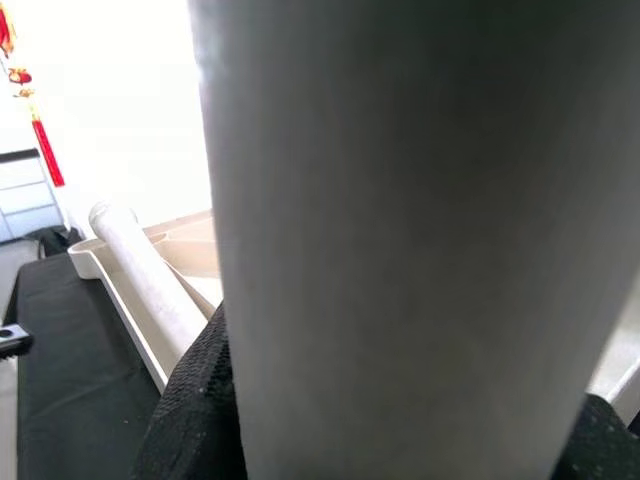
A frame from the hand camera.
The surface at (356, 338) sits 5.2 cm from the camera.
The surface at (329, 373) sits 5.5 cm from the camera.
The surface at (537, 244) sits 4.7 cm from the camera.
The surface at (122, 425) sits 30.0 cm from the camera.
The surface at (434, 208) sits 4.5 cm from the camera.
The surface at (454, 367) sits 5.3 cm from the camera.
